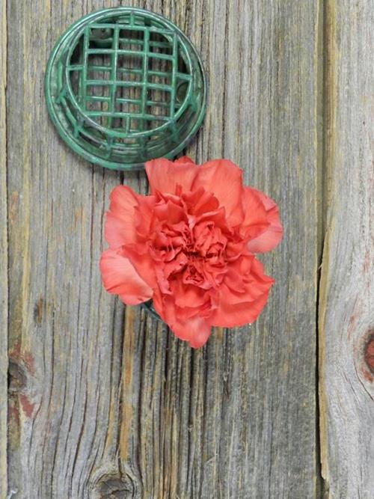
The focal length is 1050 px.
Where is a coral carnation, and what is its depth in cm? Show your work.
Position in the image: (191, 246)
Edges: (146, 164), (248, 321)
Size in the image = √((248 - 146)² + (321 - 164)²) = 187 px
Real size ≈ 7.5 cm
Depth = focal length × real size / size in the image = 1050 × 7.5 / 187 = 42.1 cm
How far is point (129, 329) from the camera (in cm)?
49.2
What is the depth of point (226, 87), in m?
0.496
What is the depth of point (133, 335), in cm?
49.2
